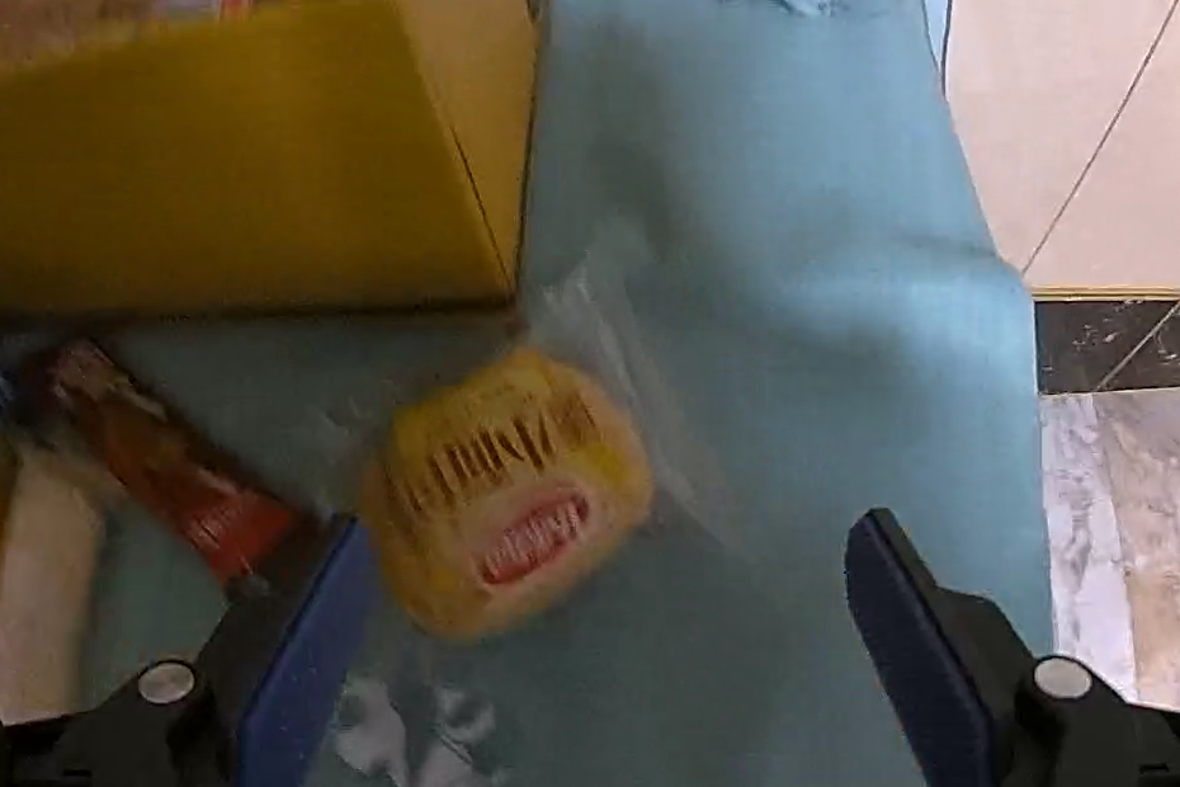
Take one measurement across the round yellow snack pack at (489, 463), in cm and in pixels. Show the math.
True size ≈ 5.3 cm
Opposite edges: (447, 387), (561, 595)
Size in pixels = √((561 - 447)² + (595 - 387)²) = 237 px
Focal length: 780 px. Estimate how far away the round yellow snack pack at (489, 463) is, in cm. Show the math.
Depth = focal length · true size / size in pixels = 780 · 5.3 / 237 = 17.4 cm
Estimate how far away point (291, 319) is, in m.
0.220
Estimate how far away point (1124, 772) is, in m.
0.054
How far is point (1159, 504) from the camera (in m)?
0.866
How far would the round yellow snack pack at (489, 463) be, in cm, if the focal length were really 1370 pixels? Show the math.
Depth = focal length · true size / size in pixels = 1370 · 5.3 / 237 = 30.6 cm
